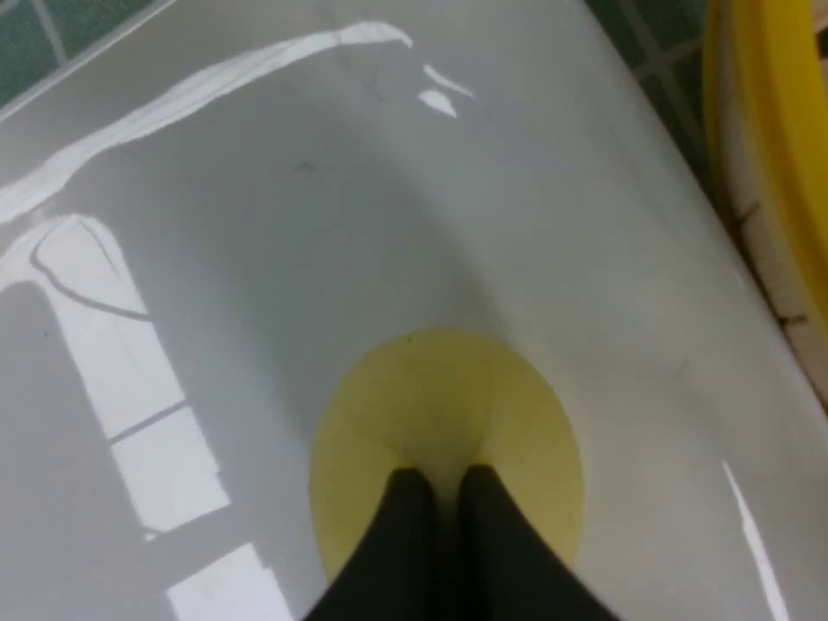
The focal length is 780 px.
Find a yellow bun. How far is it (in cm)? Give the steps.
Position in the image: (446, 406)
Endpoints: (311, 459), (576, 444)
Size in pixels = √((576 − 311)² + (459 − 444)²) = 265 px
Real size ≈ 4.5 cm
Depth = focal length × real size / size in pixels = 780 × 4.5 / 265 = 13.2 cm
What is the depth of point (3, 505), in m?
0.198
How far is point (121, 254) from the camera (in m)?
0.190
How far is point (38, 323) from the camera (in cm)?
19.5
